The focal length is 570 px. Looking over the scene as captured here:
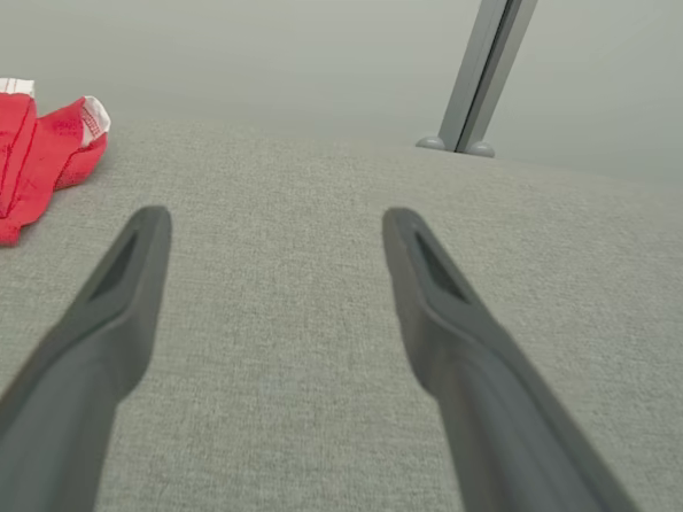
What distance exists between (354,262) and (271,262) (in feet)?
0.148

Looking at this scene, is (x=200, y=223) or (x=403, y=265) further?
(x=200, y=223)

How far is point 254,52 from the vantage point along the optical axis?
0.678 metres

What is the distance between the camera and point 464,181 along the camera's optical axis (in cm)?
41.4

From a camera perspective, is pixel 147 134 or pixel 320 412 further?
pixel 147 134

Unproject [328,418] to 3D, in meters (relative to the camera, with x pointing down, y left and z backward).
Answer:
(0.064, 0.005, -0.232)

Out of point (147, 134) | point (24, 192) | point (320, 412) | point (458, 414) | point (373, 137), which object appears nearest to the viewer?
point (458, 414)

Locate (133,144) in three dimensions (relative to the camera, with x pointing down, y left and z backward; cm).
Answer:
(-7.6, 14.3, -37.3)

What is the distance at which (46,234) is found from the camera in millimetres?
281

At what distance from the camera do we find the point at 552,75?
0.718 meters

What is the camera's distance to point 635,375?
0.283 metres

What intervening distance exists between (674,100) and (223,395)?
0.750 metres

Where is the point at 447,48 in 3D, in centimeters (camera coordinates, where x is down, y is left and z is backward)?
(-25.6, -13.2, -68.4)

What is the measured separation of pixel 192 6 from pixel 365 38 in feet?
0.707

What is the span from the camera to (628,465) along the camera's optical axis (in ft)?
0.800

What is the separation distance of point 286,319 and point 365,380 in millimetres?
46

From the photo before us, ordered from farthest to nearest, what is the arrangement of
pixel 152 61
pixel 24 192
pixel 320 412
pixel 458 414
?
1. pixel 152 61
2. pixel 24 192
3. pixel 320 412
4. pixel 458 414

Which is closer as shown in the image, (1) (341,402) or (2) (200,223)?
(1) (341,402)

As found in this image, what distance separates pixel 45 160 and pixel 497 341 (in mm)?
311

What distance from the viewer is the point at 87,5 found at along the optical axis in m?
0.630

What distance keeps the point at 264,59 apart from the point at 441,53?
0.727 feet

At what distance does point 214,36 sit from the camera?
0.663 m

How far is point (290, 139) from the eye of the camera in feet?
1.397
